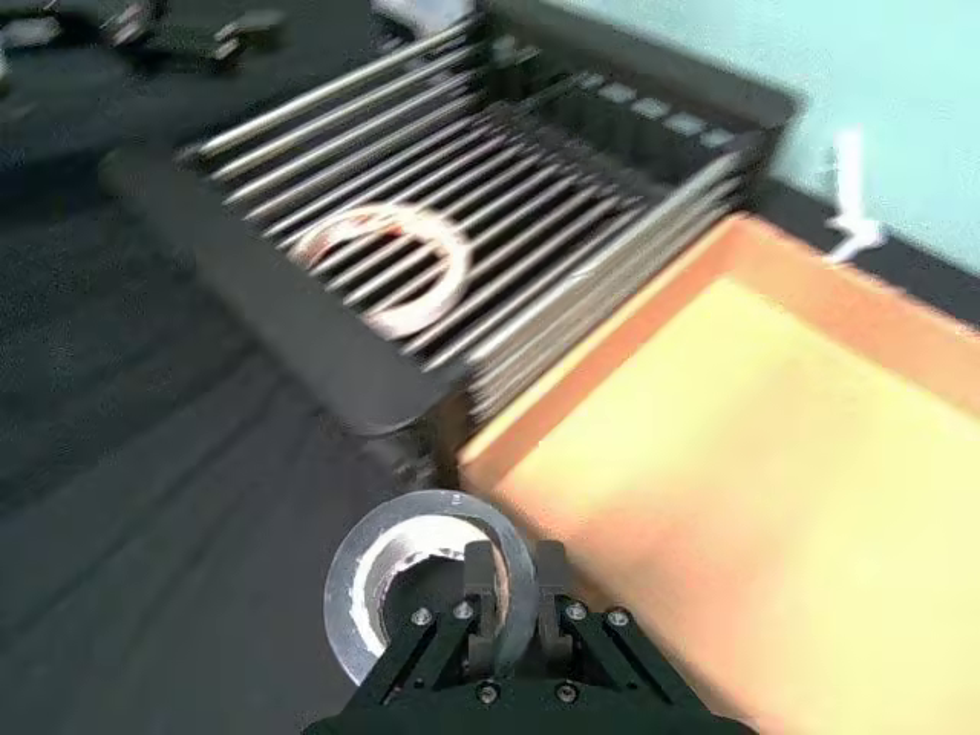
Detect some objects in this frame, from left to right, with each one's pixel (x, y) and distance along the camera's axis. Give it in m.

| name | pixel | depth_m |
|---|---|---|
| black dish rack | [578, 156] | 0.378 |
| orange tray | [769, 455] | 0.267 |
| white plastic clip | [864, 233] | 0.339 |

